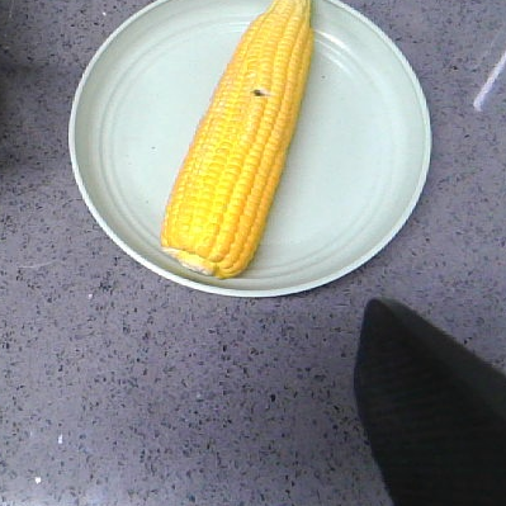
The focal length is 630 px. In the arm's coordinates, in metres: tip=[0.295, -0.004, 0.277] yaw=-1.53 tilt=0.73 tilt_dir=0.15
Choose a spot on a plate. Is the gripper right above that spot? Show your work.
Plate: pixel (355, 170)
Going straight down, the gripper lands at: (198, 393)
Error right in the image ≈ 0.088 m
Error up in the image ≈ 0.120 m
Image right, in the arm's axes = (cos(yaw), sin(yaw)) = (cos(-1.53), sin(-1.53)) = (0.041, -0.999)
Image up, in the arm's axes = (-sin(yaw), cos(yaw)) = (0.999, 0.041)
Move = error right * image right + error up * image up = 0.088 * (0.041, -0.999) + 0.120 * (0.999, 0.041) = (0.123, -0.083) m
Target = tip + move = (0.295, -0.004) + (0.123, -0.083) = (0.418, -0.087) m
Length of the move = sqrt(0.123^2 + (-0.083)^2) = 0.148 m
Lined up (within 0.02 m)? 0.148 >= 0.02, so no
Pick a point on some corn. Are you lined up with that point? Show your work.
Corn: pixel (226, 183)
Going straight down, the gripper lands at: (198, 393)
Error right in the image ≈ 0.015 m
Error up in the image ≈ 0.096 m
Image right, in the arm's axes = (cos(yaw), sin(yaw)) = (cos(-1.53), sin(-1.53)) = (0.041, -0.999)
Image up, in the arm's axes = (-sin(yaw), cos(yaw)) = (0.999, 0.041)
Move = error right * image right + error up * image up = 0.015 * (0.041, -0.999) + 0.096 * (0.999, 0.041) = (0.097, -0.011) m
Target = tip + move = (0.295, -0.004) + (0.097, -0.011) = (0.392, -0.015) m
Length of the move = sqrt(0.097^2 + (-0.011)^2) = 0.098 m
Lined up (within 0.02 m)? 0.098 >= 0.02, so no
